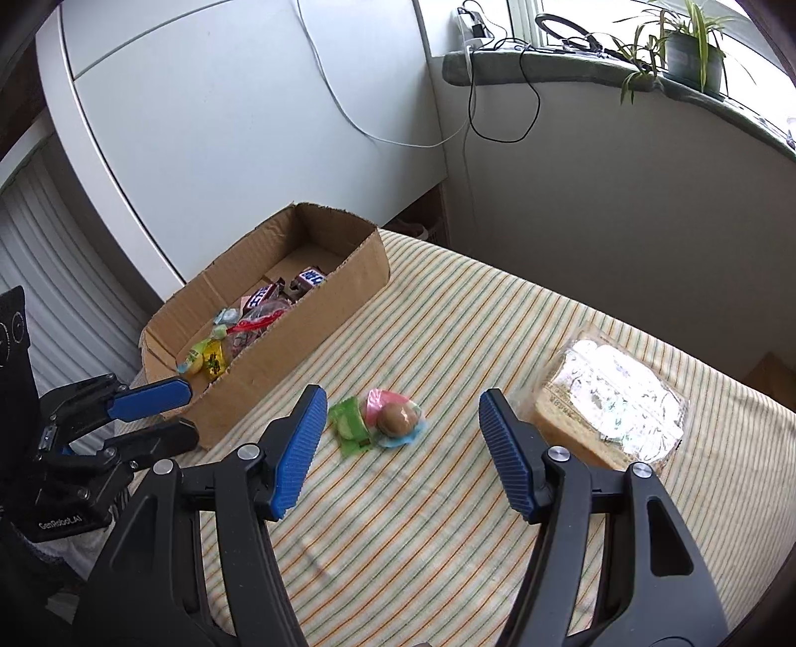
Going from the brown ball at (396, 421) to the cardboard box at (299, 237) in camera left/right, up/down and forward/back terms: 0.131 meters left, 0.176 meters up and 0.182 meters forward.
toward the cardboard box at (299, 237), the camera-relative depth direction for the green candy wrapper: farther
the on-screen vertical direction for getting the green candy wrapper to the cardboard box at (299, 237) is up
